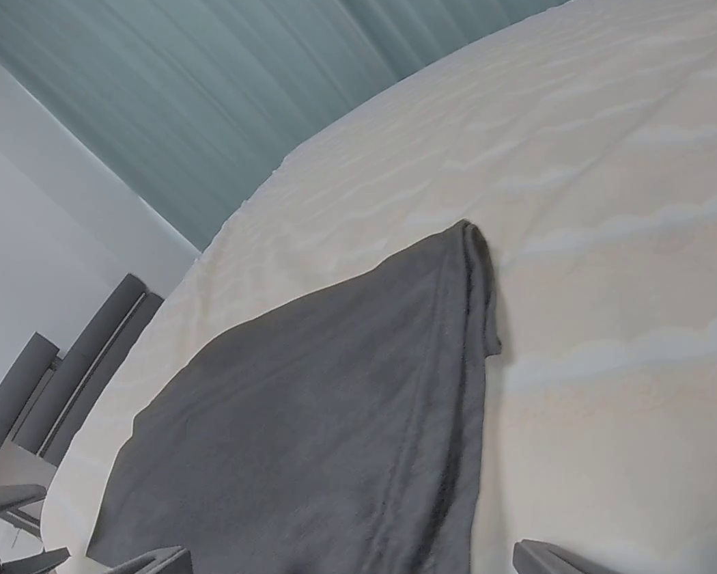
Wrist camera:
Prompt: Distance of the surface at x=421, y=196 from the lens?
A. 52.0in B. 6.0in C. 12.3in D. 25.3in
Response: C. 12.3in

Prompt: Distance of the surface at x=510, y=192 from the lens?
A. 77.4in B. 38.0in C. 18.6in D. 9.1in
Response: D. 9.1in

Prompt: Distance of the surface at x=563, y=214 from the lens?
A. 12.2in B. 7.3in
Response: B. 7.3in

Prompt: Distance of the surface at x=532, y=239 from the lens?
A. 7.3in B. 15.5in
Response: A. 7.3in

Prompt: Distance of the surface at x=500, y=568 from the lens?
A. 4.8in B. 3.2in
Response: B. 3.2in

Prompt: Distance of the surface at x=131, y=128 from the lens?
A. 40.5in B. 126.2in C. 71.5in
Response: C. 71.5in

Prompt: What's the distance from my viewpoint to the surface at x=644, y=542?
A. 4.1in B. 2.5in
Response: B. 2.5in

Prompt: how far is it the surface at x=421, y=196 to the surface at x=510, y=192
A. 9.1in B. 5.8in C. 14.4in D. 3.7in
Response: D. 3.7in

